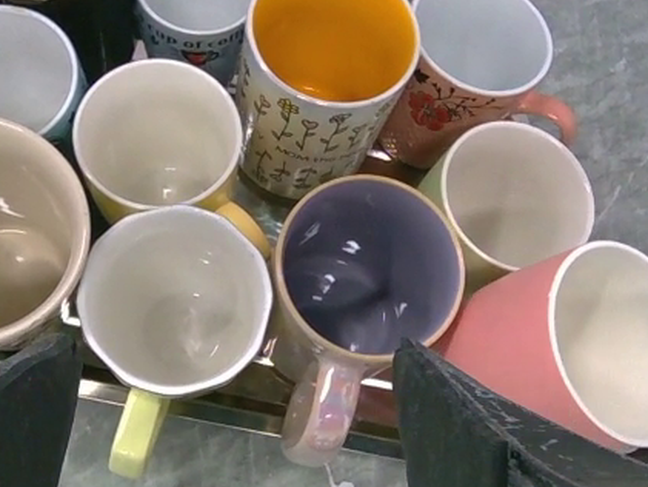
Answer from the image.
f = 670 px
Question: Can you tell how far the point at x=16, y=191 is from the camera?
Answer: 30.1 cm

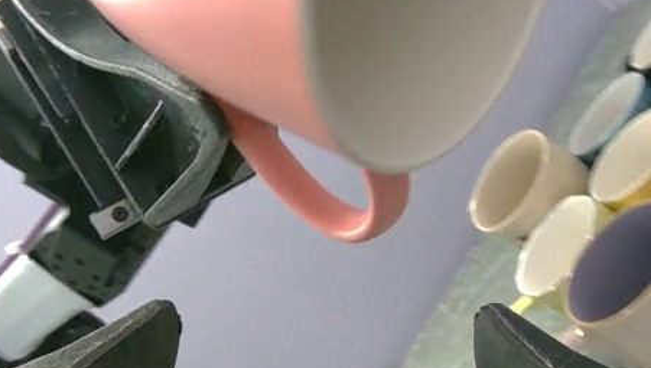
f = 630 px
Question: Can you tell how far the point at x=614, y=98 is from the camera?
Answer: 53.0 cm

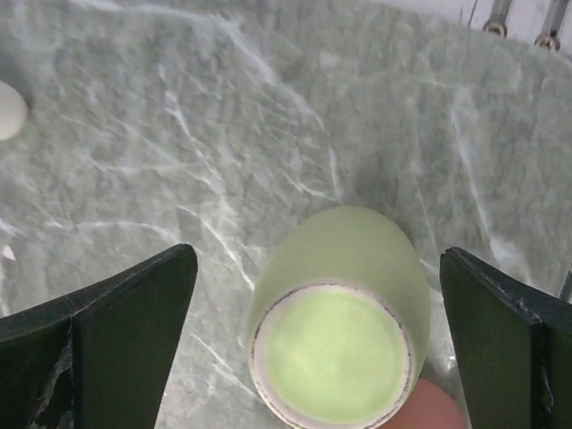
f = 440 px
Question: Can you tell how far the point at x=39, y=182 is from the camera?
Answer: 27.8 cm

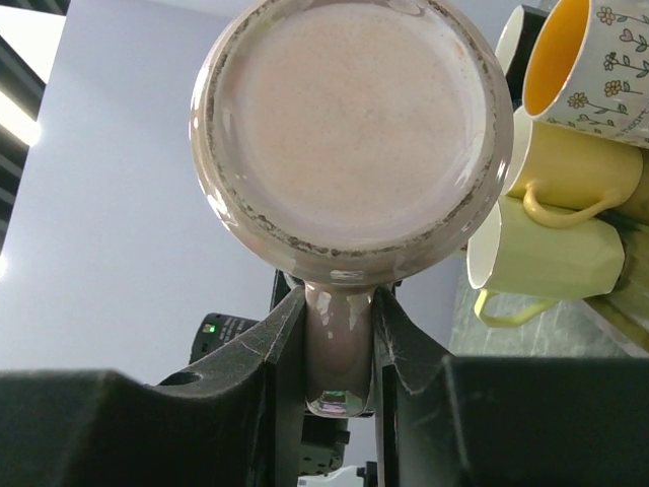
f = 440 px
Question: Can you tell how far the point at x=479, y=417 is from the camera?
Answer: 3.3 cm

